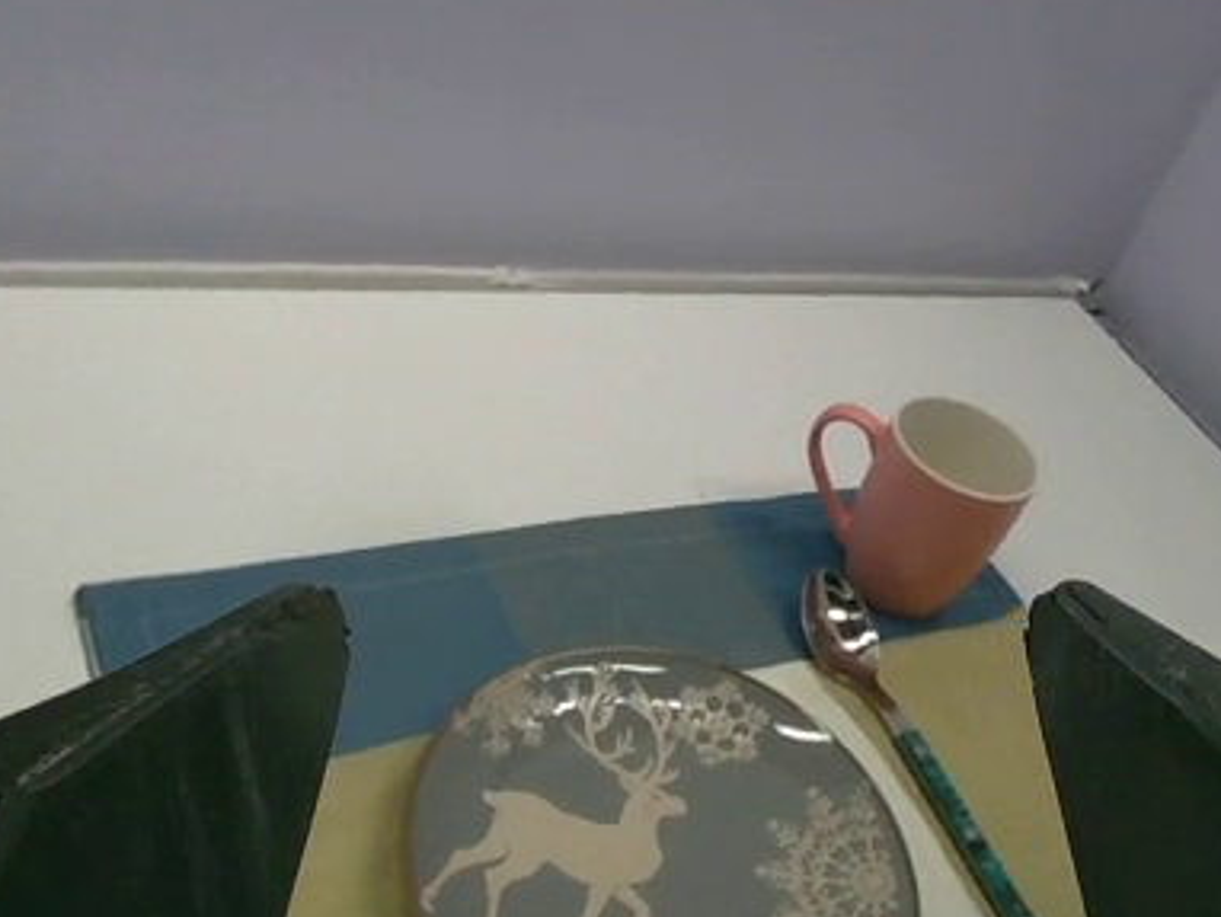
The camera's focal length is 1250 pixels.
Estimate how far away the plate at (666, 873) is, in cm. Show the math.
Real size: about 20.6 cm
Opposite edges: (417, 889), (915, 889)
Size in pixels = 915 - 417 = 498 px
Distance = focal length * real size / size in pixels = 1250 * 20.6 / 498 = 51.7 cm
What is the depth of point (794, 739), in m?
0.573
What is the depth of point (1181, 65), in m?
0.960
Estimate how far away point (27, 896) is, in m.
0.084
